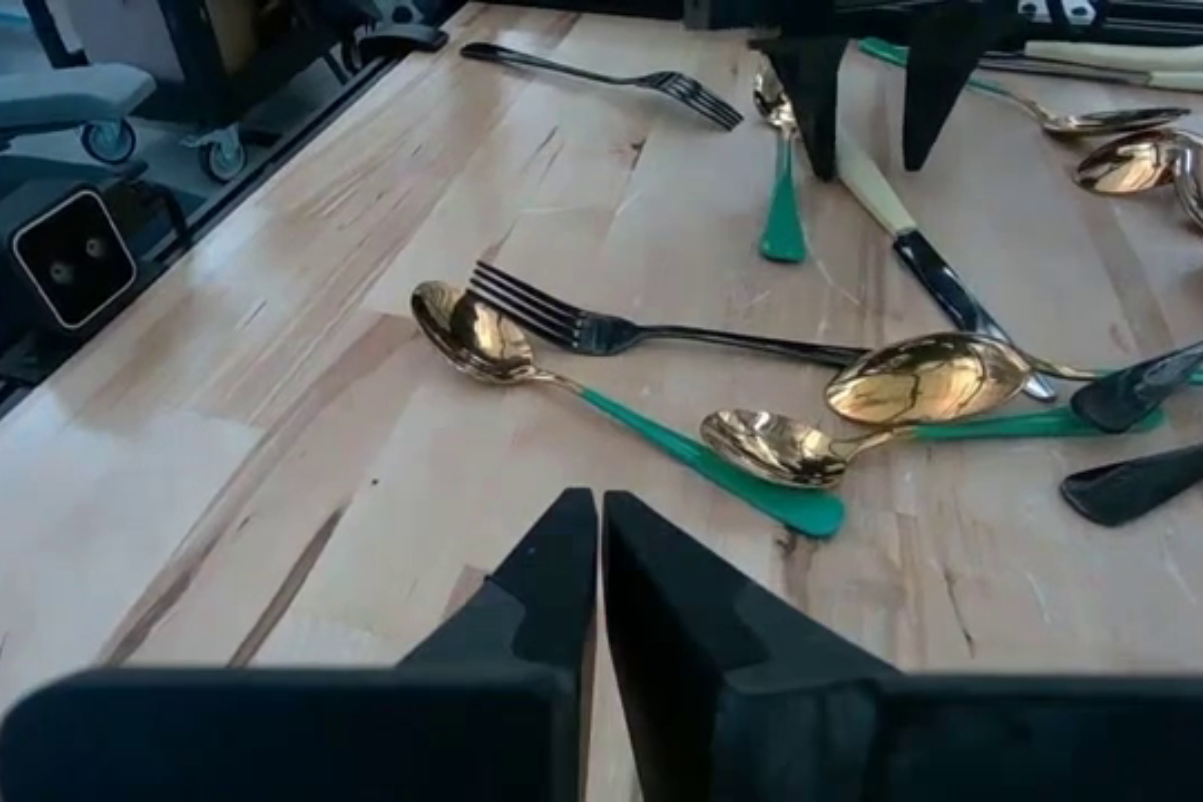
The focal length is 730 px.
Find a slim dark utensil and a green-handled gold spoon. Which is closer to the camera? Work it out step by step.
Slim dark utensil: at (667, 81), depth ~ 44.6 cm
Green-handled gold spoon: at (480, 341), depth ~ 27.2 cm
Compare the depths: 27.2 < 44.6
Closer: green-handled gold spoon
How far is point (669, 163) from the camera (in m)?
0.392
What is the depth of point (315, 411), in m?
0.266
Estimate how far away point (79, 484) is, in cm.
24.3
